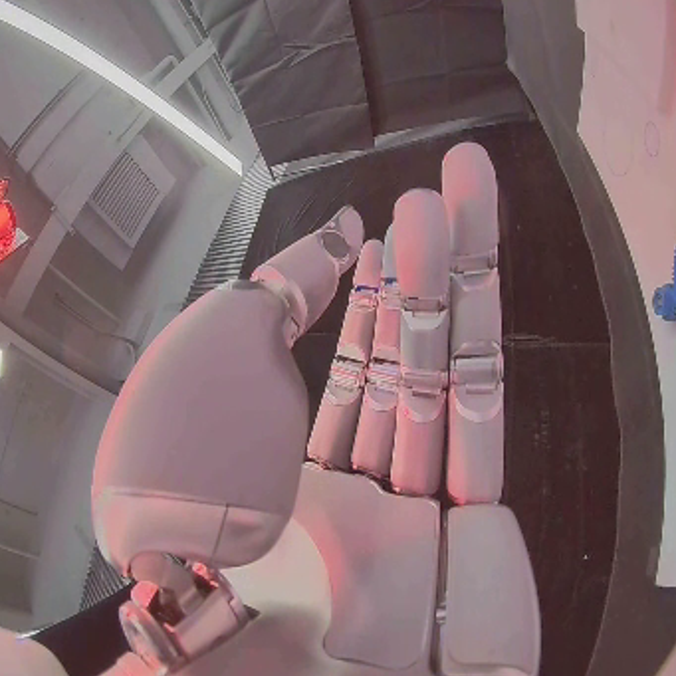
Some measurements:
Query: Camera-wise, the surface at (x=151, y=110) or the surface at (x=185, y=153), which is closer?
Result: The surface at (x=151, y=110).
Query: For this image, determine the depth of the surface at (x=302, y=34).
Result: 0.746 m.
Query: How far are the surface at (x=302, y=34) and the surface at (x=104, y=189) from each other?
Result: 1.348 m.
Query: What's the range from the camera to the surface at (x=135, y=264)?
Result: 1.321 m.
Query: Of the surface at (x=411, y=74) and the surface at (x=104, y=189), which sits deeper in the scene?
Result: The surface at (x=104, y=189).
